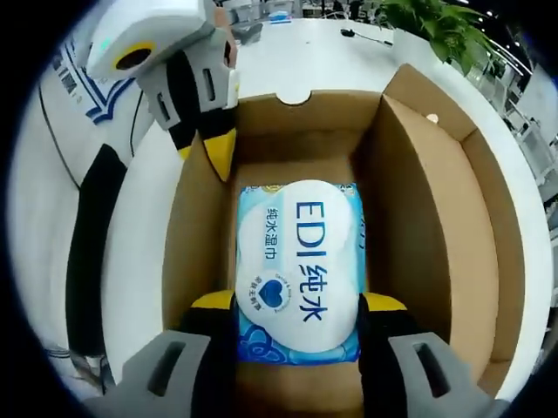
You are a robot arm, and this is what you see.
Operator: From where this photo was taken, how far away is the open brown cardboard shoe box at (418, 201)?
[A] 94 millimetres
[B] 263 millimetres
[C] 186 millimetres
[D] 132 millimetres
Robot: A
Operator: From where this photo was taken, how far away is pixel (345, 87)?
[A] 269 millimetres
[B] 2431 millimetres
[C] 561 millimetres
[D] 1168 millimetres
Robot: A
Operator: From where this photo was taken, how far away is pixel (429, 232)?
[A] 134 millimetres
[B] 52 millimetres
[C] 84 millimetres
[D] 33 millimetres
Robot: C
Operator: From where this photo was taken, how far away is pixel (286, 132)?
[A] 665 millimetres
[B] 255 millimetres
[C] 411 millimetres
[D] 157 millimetres
Robot: D
Operator: From where this photo was taken, how far away is pixel (345, 105)?
[A] 130 millimetres
[B] 200 millimetres
Robot: A
Operator: From where this photo was taken, how far away is pixel (241, 119)?
[A] 141 millimetres
[B] 433 millimetres
[C] 205 millimetres
[D] 298 millimetres
Robot: A
